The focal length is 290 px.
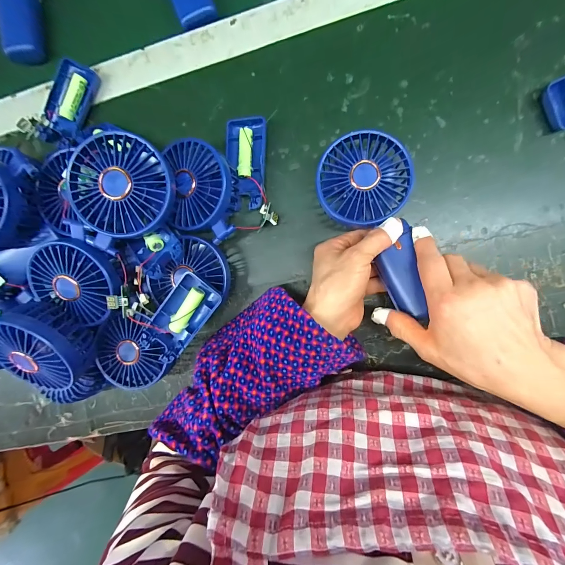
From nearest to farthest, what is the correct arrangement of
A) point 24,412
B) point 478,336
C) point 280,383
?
1. point 478,336
2. point 280,383
3. point 24,412

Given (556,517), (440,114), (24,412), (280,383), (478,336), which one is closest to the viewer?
(556,517)

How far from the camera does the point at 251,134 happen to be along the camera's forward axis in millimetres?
307

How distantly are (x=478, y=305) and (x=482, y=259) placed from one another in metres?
0.123

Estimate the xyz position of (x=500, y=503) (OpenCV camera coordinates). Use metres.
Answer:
(0.116, 0.118, 0.151)

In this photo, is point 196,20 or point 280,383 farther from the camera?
point 196,20

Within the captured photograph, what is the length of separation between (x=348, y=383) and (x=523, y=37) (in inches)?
14.79

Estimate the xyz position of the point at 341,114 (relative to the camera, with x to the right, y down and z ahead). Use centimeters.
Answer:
(6.3, -17.9, 30.8)

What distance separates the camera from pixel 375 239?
249 mm

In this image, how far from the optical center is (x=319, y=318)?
0.794ft

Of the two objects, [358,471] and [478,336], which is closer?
[358,471]

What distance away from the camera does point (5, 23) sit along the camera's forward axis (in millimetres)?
333

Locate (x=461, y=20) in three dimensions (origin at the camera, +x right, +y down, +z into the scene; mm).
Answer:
(177, -258, 286)

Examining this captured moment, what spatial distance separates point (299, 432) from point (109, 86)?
0.419 metres

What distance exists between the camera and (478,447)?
0.179 meters

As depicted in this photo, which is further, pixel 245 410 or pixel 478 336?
pixel 245 410

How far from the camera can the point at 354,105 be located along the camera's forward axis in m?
0.305

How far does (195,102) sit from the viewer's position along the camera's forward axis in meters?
0.326

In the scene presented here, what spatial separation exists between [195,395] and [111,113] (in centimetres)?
33.4

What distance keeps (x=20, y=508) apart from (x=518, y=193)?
1.086 metres

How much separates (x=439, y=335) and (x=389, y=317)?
0.045 meters

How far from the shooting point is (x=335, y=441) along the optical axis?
189 mm

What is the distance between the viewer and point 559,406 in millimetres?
190
